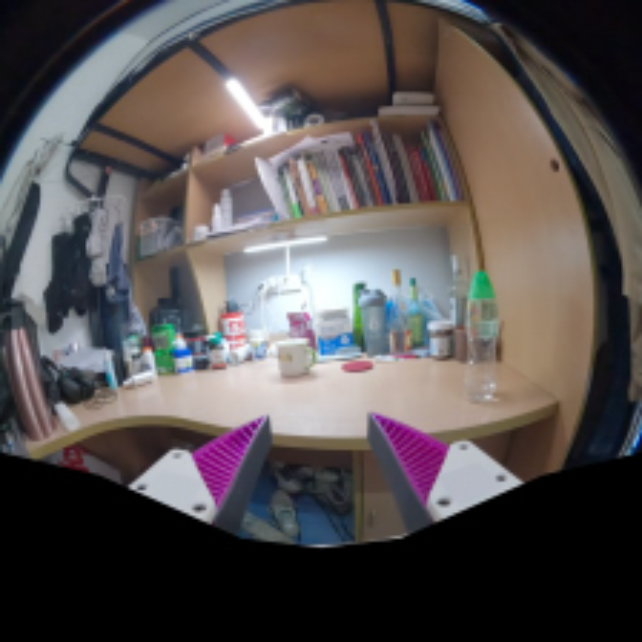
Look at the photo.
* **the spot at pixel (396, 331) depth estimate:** 76.3 centimeters
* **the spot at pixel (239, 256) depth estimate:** 118.0 centimeters
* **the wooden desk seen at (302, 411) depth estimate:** 45.0 centimeters
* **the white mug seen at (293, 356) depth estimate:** 68.0 centimeters
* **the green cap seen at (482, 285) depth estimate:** 35.3 centimeters
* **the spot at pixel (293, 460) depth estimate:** 120.9 centimeters
